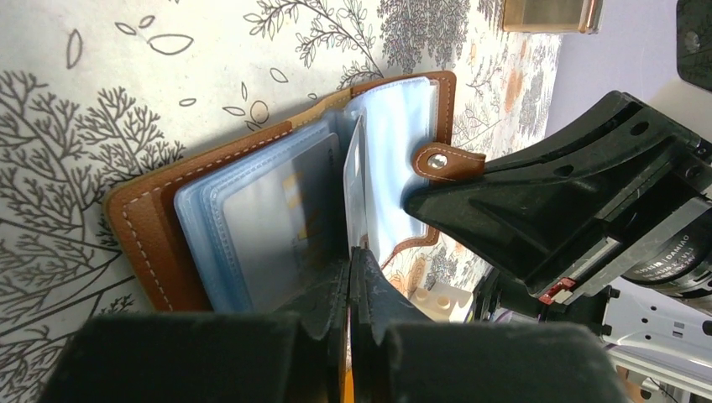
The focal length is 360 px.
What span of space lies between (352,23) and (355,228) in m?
0.082

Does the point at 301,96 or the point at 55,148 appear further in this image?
the point at 301,96

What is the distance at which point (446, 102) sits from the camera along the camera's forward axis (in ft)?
0.618

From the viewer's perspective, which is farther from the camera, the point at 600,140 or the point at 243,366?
the point at 600,140

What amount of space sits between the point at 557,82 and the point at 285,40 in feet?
2.389

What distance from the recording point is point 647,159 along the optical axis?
15.6 cm

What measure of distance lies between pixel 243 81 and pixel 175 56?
2.1cm

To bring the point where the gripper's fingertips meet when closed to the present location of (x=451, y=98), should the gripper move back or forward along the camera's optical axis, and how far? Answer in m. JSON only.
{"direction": "forward", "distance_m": 0.041}

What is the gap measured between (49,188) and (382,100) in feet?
0.394

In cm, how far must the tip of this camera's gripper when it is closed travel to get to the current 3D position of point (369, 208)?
2.9

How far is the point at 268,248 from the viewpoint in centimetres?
11.5

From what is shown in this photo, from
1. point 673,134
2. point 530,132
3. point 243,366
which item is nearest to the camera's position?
point 243,366

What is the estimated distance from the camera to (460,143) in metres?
0.286

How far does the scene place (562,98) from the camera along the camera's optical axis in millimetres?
694

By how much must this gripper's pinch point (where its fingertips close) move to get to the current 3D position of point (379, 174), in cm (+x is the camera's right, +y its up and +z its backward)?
(1.3, 3.4, -2.5)

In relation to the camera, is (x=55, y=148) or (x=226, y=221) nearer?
(x=55, y=148)

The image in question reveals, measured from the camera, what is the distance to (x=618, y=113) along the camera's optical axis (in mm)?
173

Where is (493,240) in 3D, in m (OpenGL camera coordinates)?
(0.076, -0.020, -0.203)

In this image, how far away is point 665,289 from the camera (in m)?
0.191

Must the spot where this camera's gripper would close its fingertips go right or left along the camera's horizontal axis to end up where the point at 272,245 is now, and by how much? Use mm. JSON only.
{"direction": "left", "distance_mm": 25}

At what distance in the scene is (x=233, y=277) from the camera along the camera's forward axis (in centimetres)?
10.6

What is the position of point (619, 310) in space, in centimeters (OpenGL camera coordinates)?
(31.8, -12.8, -43.4)

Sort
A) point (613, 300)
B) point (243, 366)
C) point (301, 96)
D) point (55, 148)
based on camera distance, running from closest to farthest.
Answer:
point (243, 366) → point (55, 148) → point (301, 96) → point (613, 300)

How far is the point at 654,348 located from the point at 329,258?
45.6cm

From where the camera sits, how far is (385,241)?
0.197m

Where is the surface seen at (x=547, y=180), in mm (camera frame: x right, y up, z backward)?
(91, 12, -173)
